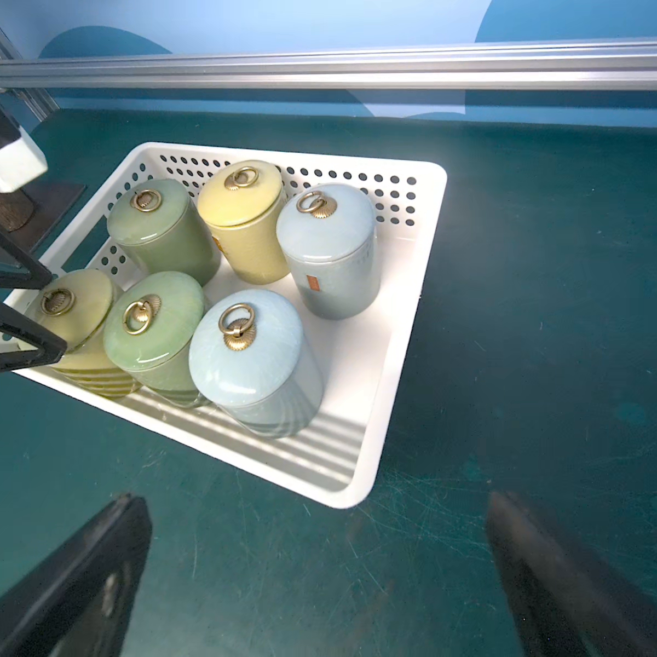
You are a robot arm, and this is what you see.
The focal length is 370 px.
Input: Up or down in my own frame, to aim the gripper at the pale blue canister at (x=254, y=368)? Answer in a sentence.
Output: It's down.
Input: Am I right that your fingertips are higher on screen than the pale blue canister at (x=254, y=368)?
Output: No.
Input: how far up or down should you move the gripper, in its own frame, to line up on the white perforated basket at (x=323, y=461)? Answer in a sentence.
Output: It's 13.5 cm down in the gripper's frame.
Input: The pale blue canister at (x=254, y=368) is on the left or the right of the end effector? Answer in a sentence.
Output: Pretty sure it's left.
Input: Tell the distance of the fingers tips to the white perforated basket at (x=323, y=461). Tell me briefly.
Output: About 20.0 cm straight-line.
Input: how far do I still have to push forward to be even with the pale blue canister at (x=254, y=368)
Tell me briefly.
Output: Something like 13.4 cm.
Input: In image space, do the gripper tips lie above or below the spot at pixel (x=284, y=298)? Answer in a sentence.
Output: In the photo, the gripper tips are below the spot at pixel (x=284, y=298).
